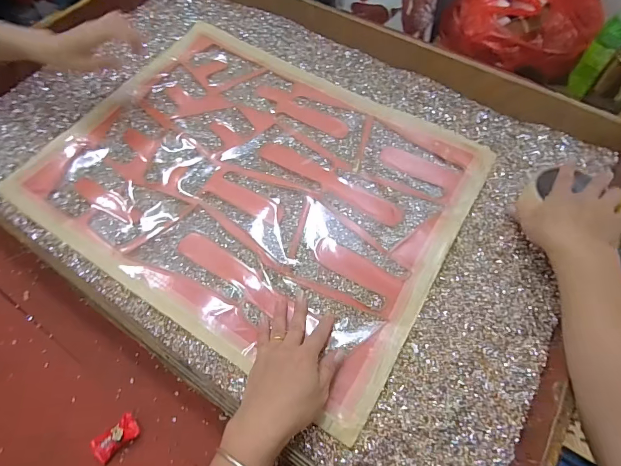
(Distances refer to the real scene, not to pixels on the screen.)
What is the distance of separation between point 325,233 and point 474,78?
0.355 meters

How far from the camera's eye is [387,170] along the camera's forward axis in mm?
563

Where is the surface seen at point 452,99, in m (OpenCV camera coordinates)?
(0.228, -0.219, 0.629)

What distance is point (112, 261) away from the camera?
0.447 metres

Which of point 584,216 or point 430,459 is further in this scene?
point 584,216

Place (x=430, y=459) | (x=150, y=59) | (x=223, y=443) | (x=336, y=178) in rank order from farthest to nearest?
(x=150, y=59) → (x=336, y=178) → (x=430, y=459) → (x=223, y=443)

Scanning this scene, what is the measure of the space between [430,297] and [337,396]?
0.539 ft

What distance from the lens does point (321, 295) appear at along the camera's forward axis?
0.457 metres

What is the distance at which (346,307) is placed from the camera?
45.4 cm

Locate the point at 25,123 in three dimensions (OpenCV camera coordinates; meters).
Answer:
(-0.461, -0.176, 0.551)

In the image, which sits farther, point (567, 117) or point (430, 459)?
point (567, 117)

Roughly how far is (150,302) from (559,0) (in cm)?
93.6

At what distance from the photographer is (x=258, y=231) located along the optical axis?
1.633ft

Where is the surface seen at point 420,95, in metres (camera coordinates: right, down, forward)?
(0.179, -0.227, 0.629)

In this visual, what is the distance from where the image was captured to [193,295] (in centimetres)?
44.2

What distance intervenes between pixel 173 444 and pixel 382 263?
319 mm

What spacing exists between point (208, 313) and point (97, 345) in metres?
0.139

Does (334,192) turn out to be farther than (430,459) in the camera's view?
Yes

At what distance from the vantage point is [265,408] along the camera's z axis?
1.103 ft

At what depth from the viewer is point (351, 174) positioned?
55.4cm

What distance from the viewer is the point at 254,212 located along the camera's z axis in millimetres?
512

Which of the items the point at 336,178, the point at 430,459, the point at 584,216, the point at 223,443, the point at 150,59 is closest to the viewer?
the point at 223,443
